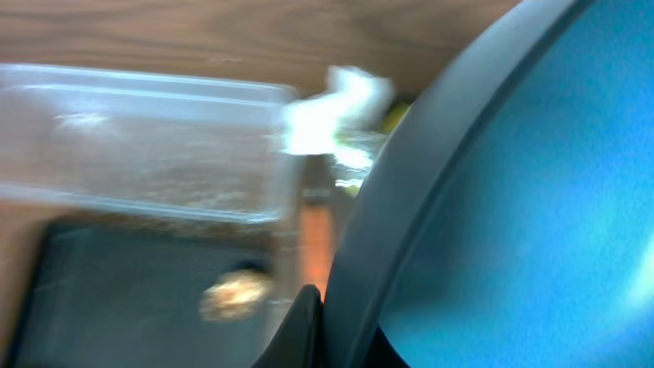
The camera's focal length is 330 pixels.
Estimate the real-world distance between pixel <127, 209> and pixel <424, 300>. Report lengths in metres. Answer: 0.387 metres.
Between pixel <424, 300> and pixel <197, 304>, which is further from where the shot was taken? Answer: Pixel <197, 304>.
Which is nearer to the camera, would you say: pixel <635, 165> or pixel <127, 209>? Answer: Pixel <635, 165>.
